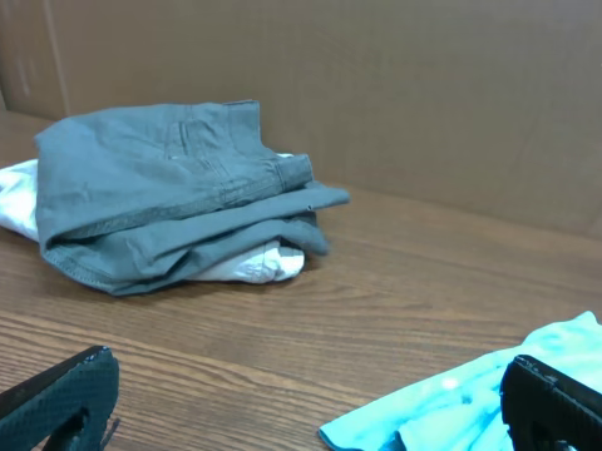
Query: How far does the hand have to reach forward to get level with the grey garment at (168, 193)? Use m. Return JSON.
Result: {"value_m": 0.269}
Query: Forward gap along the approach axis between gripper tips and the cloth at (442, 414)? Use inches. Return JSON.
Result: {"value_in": 4.8}
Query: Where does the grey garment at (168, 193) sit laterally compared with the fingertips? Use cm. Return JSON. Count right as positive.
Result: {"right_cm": -13.0}
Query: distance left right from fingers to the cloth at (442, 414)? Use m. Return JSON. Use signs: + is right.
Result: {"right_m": 0.089}
